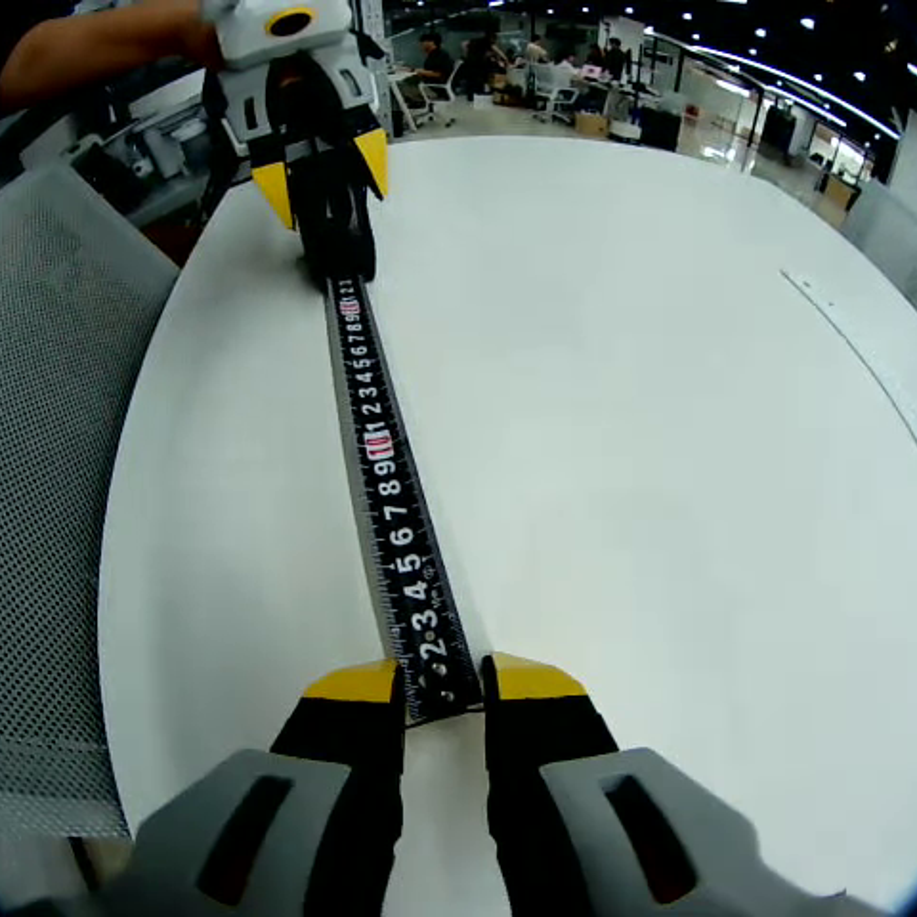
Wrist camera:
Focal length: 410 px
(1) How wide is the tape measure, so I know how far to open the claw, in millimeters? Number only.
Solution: 26
